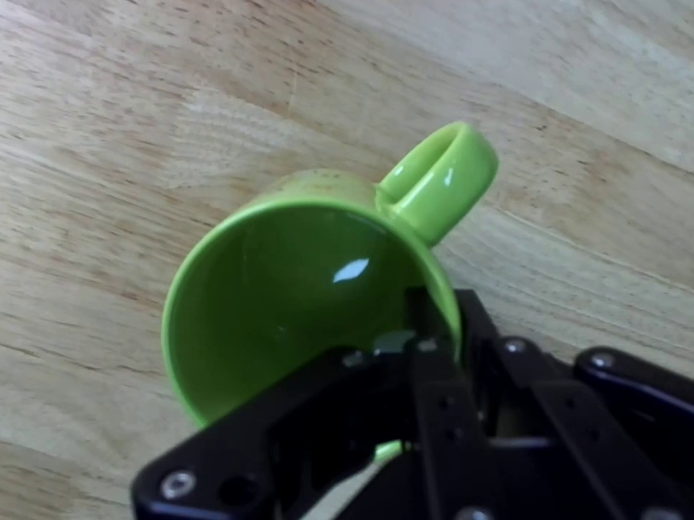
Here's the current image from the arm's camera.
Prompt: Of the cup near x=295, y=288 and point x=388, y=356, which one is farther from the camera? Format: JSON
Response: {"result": "cup near x=295, y=288"}

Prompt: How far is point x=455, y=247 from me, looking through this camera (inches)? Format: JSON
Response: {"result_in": 10.3}

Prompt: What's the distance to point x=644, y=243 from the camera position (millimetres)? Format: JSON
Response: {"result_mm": 269}

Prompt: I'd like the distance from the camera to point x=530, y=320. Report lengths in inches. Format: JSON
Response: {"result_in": 10.8}

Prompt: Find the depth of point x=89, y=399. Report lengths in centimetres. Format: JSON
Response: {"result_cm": 26.9}

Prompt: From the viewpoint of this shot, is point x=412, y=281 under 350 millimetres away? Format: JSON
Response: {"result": true}

